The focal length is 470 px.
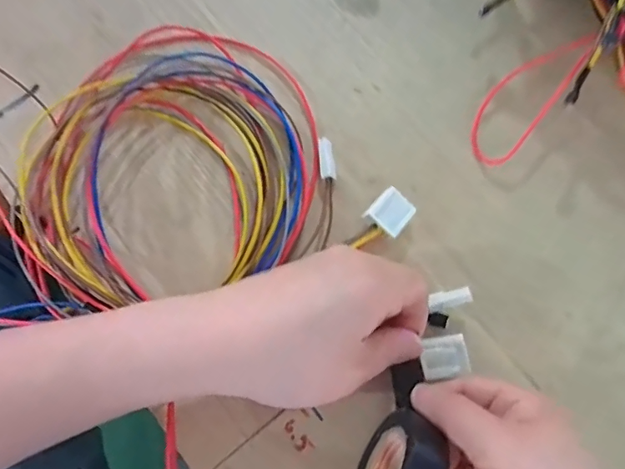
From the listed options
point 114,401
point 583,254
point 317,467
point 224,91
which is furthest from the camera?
point 224,91

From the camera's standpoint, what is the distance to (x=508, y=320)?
0.264 m

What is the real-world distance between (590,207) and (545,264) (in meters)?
0.048

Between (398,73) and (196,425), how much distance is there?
0.252 meters

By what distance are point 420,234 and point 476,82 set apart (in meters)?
0.115

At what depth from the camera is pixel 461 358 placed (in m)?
0.252

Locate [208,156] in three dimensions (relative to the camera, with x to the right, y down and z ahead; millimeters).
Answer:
(-67, -50, 297)

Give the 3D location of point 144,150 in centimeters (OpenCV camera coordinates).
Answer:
(-10.7, -5.4, 29.8)

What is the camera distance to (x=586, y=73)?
29.0cm

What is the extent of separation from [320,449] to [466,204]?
0.547 feet

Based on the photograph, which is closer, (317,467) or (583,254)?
(317,467)

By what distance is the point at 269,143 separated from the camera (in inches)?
11.76

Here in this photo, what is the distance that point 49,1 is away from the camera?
319mm

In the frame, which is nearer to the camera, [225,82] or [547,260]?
[547,260]

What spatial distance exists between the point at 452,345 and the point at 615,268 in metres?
0.116

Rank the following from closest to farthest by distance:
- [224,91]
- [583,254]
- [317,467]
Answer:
[317,467] → [583,254] → [224,91]

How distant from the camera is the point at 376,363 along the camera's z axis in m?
0.222

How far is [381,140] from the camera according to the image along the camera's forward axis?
0.302 m

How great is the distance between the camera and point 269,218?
0.277 m

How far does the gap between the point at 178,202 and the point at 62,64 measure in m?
0.128

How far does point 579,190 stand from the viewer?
0.287 metres

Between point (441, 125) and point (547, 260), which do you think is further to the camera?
point (441, 125)

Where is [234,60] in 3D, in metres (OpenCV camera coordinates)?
(-0.052, -0.116, 0.311)
